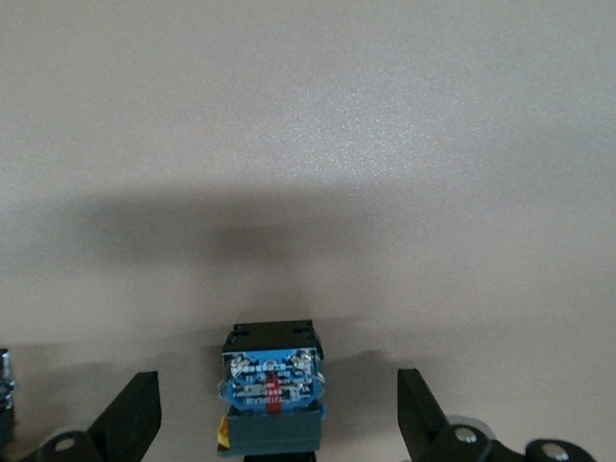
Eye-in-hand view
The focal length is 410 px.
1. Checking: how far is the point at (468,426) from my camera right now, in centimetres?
10.6
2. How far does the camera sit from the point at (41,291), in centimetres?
15.9
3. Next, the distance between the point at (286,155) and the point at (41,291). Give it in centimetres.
11.2
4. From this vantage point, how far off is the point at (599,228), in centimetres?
16.4
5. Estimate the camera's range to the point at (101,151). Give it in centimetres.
15.4
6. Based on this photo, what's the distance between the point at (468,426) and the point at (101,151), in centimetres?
15.4
